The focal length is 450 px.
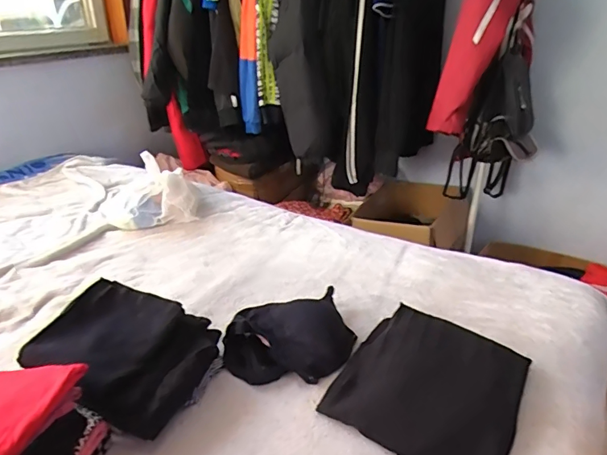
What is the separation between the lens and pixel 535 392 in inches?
26.23

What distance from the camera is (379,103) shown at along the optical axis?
132.7cm

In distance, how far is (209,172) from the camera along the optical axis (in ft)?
5.505

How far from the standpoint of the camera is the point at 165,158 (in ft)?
5.658

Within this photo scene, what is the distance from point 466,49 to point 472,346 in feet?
2.492

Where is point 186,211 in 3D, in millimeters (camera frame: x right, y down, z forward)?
(-292, -39, 1118)

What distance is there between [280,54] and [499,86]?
2.055 ft

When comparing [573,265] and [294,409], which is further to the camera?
[573,265]

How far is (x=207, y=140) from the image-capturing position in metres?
1.569

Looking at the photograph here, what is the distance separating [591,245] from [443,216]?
506mm

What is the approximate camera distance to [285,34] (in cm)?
129.8

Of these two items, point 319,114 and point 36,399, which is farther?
point 319,114

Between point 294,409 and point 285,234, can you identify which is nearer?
point 294,409

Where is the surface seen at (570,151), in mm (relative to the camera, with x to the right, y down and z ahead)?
(862, -247, 1459)

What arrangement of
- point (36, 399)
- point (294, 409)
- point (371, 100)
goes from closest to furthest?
point (36, 399) < point (294, 409) < point (371, 100)

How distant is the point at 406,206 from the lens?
1.702 m

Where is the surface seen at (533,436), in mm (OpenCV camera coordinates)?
(310, 282, 606)

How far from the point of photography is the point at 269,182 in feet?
5.357

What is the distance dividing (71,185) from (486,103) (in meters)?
1.219

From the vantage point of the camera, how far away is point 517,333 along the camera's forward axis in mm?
768

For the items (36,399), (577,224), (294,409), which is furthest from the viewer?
(577,224)

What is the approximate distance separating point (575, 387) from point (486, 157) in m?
0.793

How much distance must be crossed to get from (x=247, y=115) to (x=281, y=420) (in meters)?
1.017
